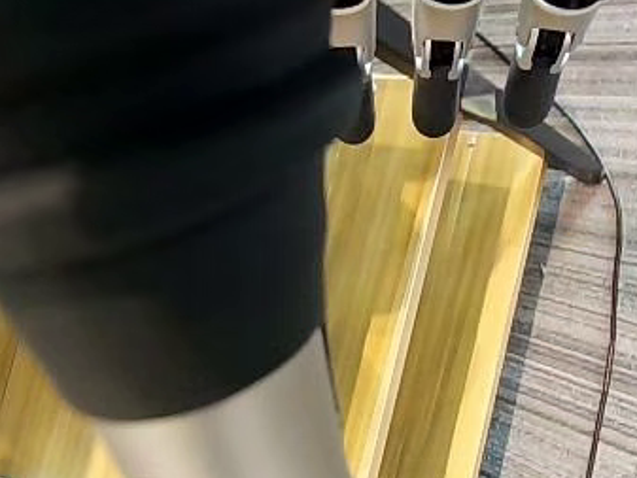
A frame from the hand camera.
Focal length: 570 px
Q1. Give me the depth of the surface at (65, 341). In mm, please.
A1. about 56 mm

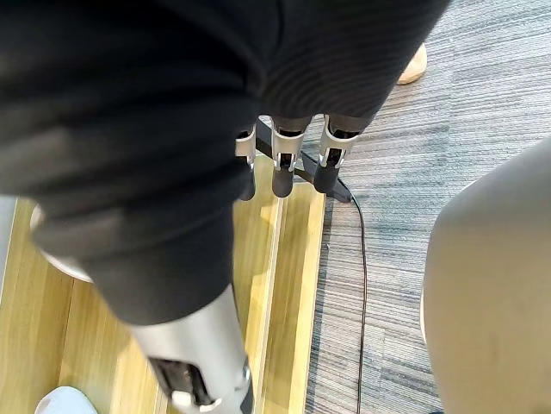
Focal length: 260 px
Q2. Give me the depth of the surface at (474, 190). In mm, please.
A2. about 147 mm

